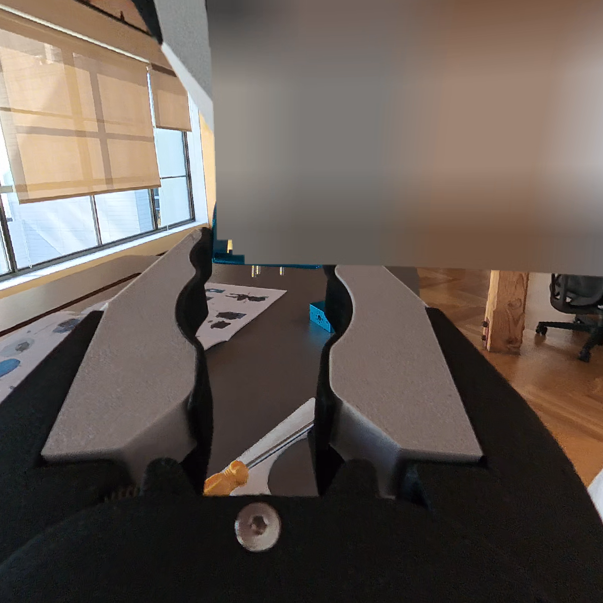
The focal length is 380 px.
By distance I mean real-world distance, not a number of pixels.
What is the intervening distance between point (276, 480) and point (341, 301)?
9.25 inches

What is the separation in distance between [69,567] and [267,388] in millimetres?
363

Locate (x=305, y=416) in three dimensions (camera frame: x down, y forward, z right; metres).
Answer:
(0.097, 0.342, 0.001)

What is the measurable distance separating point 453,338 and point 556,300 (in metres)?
3.05

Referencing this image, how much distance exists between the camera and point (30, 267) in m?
3.78

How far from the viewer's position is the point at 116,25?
4045mm

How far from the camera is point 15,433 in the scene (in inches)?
2.53

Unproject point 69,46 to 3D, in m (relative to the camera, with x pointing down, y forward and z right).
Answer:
(-2.793, 3.644, -2.548)

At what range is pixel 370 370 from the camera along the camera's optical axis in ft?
0.26

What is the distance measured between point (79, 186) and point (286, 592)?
4.95m

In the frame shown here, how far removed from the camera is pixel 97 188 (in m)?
4.28

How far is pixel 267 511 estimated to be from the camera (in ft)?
0.18

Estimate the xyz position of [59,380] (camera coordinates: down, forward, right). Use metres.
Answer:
(0.015, 0.073, -0.049)

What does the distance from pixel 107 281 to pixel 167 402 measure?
0.81 metres

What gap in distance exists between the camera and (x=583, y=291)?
8.211 feet

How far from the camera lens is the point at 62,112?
3.68 meters

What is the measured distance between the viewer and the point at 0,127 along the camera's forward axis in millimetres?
3123
